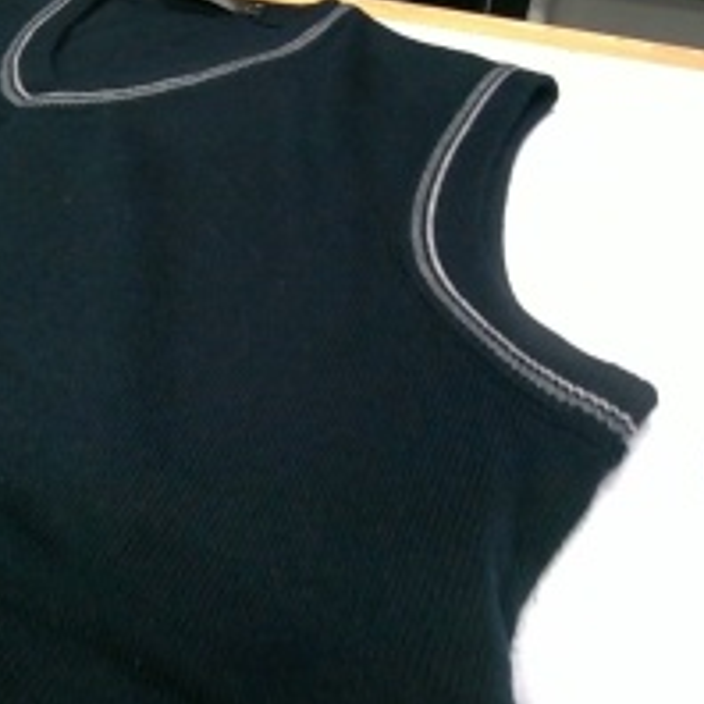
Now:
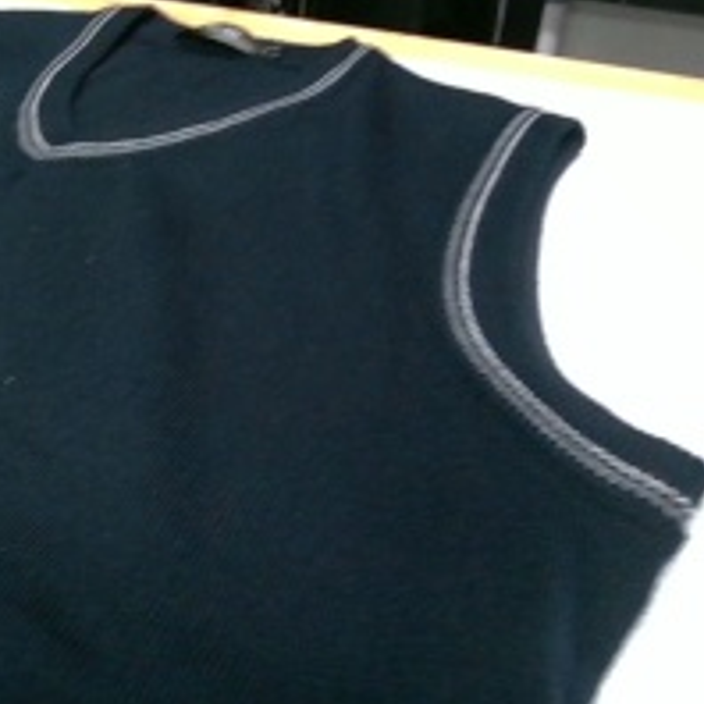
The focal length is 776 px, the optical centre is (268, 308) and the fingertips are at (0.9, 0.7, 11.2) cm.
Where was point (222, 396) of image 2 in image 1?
[191, 323]
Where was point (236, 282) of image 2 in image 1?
[209, 221]
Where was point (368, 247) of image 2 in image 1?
[339, 190]
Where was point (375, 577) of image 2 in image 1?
[330, 481]
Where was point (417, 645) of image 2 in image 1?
[365, 536]
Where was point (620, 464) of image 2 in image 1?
[569, 384]
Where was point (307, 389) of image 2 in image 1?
[274, 317]
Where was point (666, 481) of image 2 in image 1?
[611, 401]
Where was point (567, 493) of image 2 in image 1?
[515, 406]
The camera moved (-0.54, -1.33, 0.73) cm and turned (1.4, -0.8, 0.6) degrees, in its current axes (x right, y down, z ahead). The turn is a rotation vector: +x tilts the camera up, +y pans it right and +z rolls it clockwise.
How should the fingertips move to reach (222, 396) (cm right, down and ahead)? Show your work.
Same point in image 1: (191, 323)
Lens distortion: small
Without the rotation = (191, 323) rotated by (-1.4, 0.8, -0.6) degrees = (202, 343)
Disparity in y = 343 - 396 = -53 px
Pixels from centre = 343 - 308 = 35 px
Depth = (focal length · move down - pixels from centre · move ahead) / disparity = (776 · (-1.33) - 35 · 0.73) / (-53) = (-1032.08 - 25.55) / (-53) = -1057.63 / (-53) = 20.0 cm
Right of the camera = (x - centre x) · depth / focal length = (222 - 268) · 20.0 / 776 = -1.2 cm
Down from the camera = (y - centre y) · depth / focal length = (396 - 308) · 20.0 / 776 = 2.3 cm
Offset = (right, down, depth) - fingertips = (-1.2, 2.3, 20.0) - (0.9, 0.7, 11.2) = (-2.1, 1.6, 8.8) cm
Between the fingers? no
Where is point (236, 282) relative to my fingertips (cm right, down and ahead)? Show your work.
Same point in image 1: (209, 221)
Lens distortion: small
Without the rotation = (209, 221) rotated by (-1.4, 0.8, -0.6) degrees = (219, 241)
Disparity in y = 241 - 282 = -41 px
Pixels from centre = 241 - 308 = -67 px
Depth = (focal length · move down - pixels from centre · move ahead) / disparity = (776 · (-1.33) - (-67) · 0.73) / (-41) = (-1032.08 - (-48.91)) / (-41) = -983.17 / (-41) = 24.0 cm
Right of the camera = (x - centre x) · depth / focal length = (236 - 268) · 24.0 / 776 = -1.0 cm
Down from the camera = (y - centre y) · depth / focal length = (282 - 308) · 24.0 / 776 = -0.8 cm
Offset = (right, down, depth) - fingertips = (-1.0, -0.8, 24.0) - (0.9, 0.7, 11.2) = (-1.9, -1.5, 12.8) cm
Between the fingers? no
